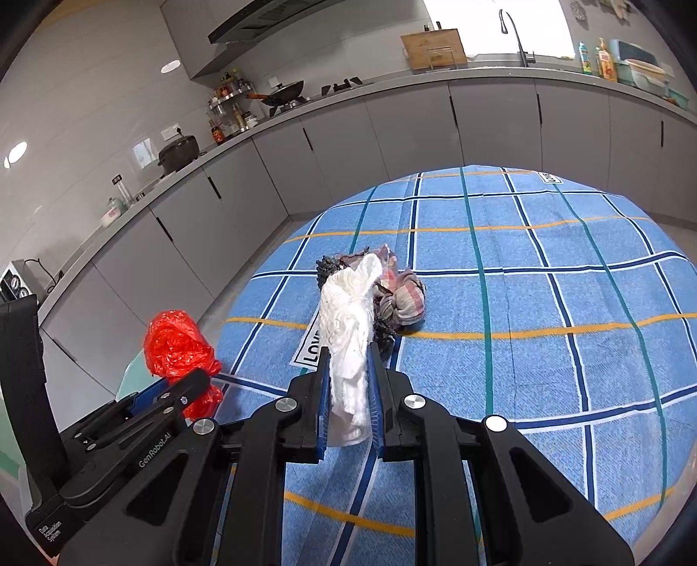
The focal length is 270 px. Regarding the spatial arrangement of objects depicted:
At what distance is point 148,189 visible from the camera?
1293 mm

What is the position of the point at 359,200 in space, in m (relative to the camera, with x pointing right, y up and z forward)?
(0.024, 0.142, 0.433)

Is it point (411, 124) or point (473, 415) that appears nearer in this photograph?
point (473, 415)

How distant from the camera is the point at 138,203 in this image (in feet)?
3.061

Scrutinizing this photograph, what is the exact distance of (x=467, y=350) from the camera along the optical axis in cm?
19.8

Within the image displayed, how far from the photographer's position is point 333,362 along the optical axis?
0.115m

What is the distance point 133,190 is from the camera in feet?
4.260

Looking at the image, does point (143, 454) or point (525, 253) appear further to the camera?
point (525, 253)

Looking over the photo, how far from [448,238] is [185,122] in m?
2.195

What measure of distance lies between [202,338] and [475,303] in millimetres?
241

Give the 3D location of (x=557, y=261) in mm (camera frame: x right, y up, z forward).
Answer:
(226, 26, 220)

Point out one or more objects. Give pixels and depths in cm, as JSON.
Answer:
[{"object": "white paper towel", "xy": [348, 322], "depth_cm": 12.8}, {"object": "blue checked tablecloth", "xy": [544, 304], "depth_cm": 19.5}]

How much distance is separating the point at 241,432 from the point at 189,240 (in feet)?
4.707

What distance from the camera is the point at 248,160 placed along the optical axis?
152.1 centimetres

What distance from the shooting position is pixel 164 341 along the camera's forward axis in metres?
0.173

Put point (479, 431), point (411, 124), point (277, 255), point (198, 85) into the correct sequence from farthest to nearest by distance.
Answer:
1. point (198, 85)
2. point (411, 124)
3. point (277, 255)
4. point (479, 431)

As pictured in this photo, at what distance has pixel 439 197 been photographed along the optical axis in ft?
1.227

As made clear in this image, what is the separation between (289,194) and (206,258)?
749mm
